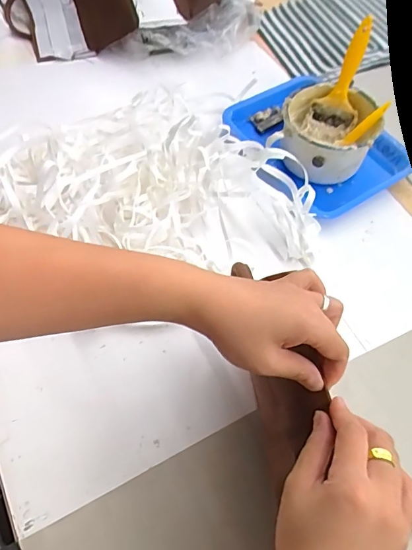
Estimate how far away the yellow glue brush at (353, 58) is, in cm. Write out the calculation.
Opposite edges: (368, 15), (348, 132)
Physical span parallel to the image plane ≈ 18.2 cm
Span in pixels = √((368 - 348)² + (132 - 15)²) = 119 px
Focal length ≈ 420 px
Distance from the camera = focal length × physical span / span in pixels = 420 × 18.2 / 119 = 64.2 cm
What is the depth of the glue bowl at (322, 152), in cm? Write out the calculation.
Opposite edges: (282, 129), (382, 129)
Physical span parallel to the image plane ≈ 15.7 cm
Span in pixels = 382 - 282 = 100 px
Distance from the camera = focal length × physical span / span in pixels = 420 × 15.7 / 100 = 65.9 cm
